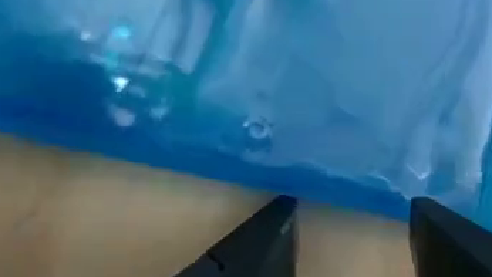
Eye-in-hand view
1. How far must the jaws travel forward to reach the level of the blue case at x=262, y=31 in cm?
~0.9 cm.
2. Operator question: how far should I jog the arm left/right and up/down to center on the blue case at x=262, y=31 in cm?
2.1 cm left / 4.2 cm up.
